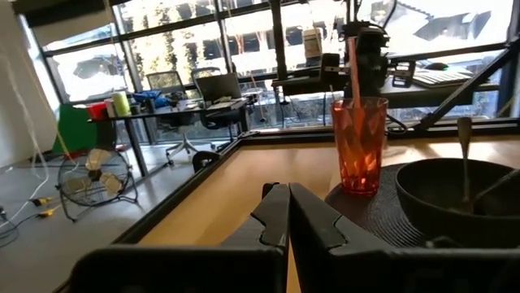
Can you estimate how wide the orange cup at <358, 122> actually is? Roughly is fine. roughly 3 inches
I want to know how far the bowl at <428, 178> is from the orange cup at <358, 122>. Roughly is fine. I'd say 5 inches.
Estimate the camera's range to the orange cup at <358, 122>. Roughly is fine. The camera is 16 inches from the orange cup at <358, 122>.
